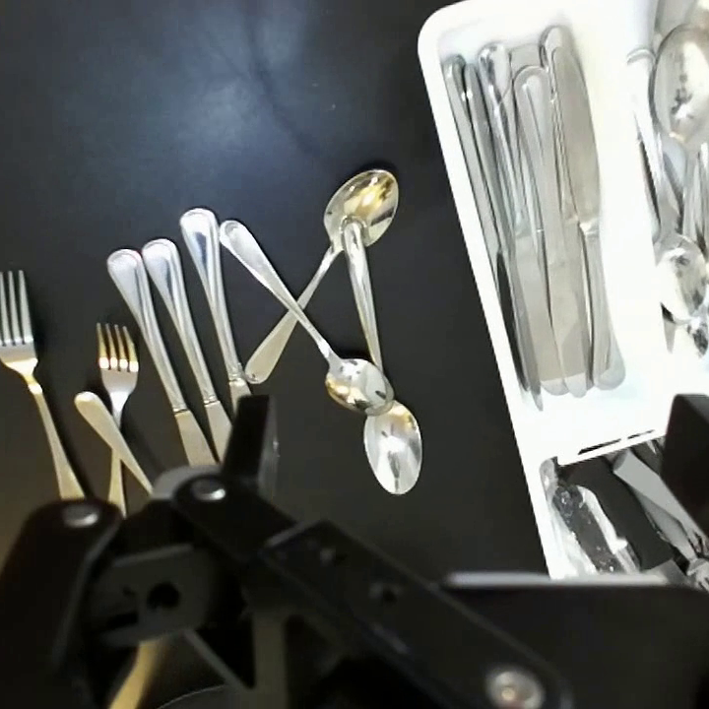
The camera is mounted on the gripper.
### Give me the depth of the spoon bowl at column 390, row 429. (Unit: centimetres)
51.2

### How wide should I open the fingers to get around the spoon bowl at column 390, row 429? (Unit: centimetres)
4.0

